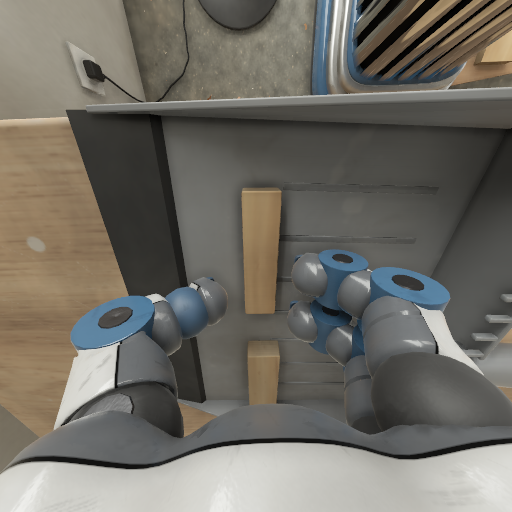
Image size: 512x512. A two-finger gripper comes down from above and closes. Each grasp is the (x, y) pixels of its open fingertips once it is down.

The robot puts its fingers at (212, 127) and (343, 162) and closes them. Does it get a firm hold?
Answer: No

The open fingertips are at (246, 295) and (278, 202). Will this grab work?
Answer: No

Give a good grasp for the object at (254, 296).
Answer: [[227, 254], [293, 254]]

